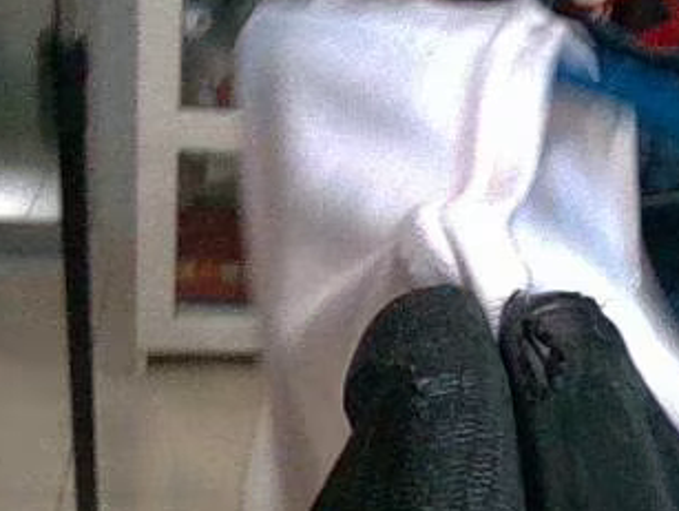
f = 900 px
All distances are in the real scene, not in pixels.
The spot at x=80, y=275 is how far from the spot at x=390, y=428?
32 in

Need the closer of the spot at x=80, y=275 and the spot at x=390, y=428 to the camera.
the spot at x=390, y=428

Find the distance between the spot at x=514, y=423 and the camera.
3 in

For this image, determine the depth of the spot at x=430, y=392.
3 in

